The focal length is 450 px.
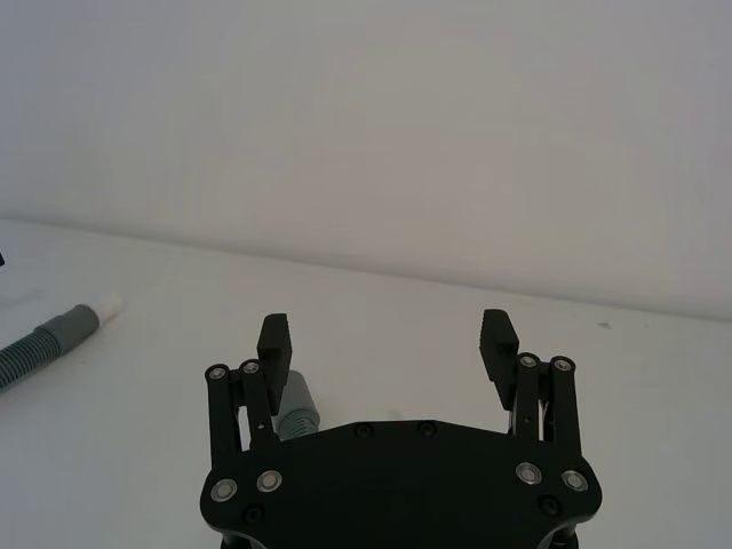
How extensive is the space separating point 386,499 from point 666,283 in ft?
1.426

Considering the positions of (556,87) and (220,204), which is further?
(220,204)

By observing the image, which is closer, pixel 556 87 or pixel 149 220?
pixel 556 87

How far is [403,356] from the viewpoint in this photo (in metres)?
0.365

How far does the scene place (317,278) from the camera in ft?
1.490

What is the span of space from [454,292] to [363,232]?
110 mm

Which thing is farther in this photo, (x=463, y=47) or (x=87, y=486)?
(x=463, y=47)

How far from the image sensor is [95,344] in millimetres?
357

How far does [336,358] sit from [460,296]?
149 mm

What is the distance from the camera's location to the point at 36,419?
297mm

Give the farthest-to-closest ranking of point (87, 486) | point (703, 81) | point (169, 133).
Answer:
point (169, 133), point (703, 81), point (87, 486)

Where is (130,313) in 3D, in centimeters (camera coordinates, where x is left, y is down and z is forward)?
(20.8, 3.5, 39.0)

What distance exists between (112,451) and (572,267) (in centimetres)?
41.0

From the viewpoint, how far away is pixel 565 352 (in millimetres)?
376

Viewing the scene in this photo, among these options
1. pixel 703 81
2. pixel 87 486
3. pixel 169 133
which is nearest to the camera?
pixel 87 486

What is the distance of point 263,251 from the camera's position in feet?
1.632

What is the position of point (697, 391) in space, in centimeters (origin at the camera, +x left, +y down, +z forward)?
(-25.6, 9.1, 34.6)

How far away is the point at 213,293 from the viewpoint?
0.424m

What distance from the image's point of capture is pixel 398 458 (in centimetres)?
10.6

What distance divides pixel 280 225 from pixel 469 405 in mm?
269

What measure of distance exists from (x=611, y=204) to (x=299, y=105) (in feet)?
0.963

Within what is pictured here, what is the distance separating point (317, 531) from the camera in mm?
91

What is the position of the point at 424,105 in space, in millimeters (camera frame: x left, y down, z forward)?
(-49, -145, 385)
